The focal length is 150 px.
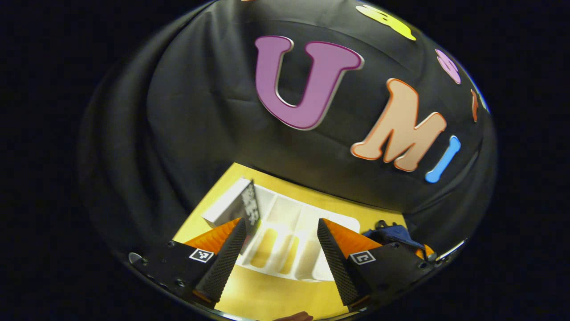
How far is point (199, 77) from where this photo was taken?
12.13 inches

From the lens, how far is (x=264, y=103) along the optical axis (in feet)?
1.316

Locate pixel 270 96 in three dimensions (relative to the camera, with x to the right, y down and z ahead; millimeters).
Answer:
(-44, -229, 383)

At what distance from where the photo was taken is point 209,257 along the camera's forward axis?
58 millimetres

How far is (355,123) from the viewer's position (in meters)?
0.368

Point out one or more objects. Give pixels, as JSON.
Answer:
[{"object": "blue schoolbag", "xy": [392, 234]}, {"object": "white bookshelf", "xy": [307, 267]}]

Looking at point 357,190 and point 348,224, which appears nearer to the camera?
point 348,224

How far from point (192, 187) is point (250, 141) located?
418 millimetres

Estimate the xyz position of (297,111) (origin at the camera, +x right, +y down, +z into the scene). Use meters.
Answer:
(0.035, -0.172, 0.390)

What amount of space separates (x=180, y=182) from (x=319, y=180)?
64.7cm

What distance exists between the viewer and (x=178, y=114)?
355mm

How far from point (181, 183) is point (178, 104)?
1.385ft

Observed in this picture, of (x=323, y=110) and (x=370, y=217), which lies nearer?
(x=323, y=110)

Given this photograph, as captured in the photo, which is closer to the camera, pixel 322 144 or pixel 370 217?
pixel 322 144

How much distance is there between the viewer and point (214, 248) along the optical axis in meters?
0.076

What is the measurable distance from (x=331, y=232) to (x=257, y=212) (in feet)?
1.033

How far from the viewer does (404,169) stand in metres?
0.404

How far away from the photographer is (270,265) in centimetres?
39.8
